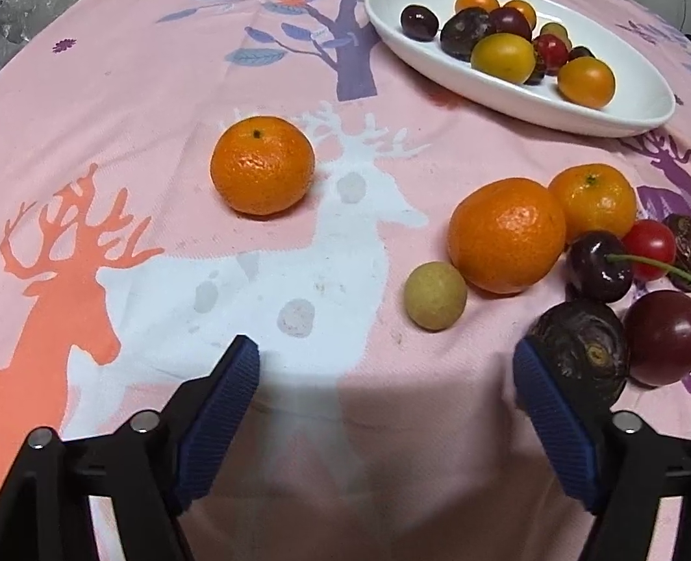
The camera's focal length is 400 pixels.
Estimate the camera's range to the surface at (161,2). (in cm)
Answer: 29.5
Need to know if the surface at (561,374) is further from the camera than the surface at (261,313).
Answer: no
how far the surface at (610,291) from the surface at (345,319)
(in cm)
Answer: 9.9
Can you tell if the surface at (660,395) is more than 5 centimeters away from the camera?
Answer: yes
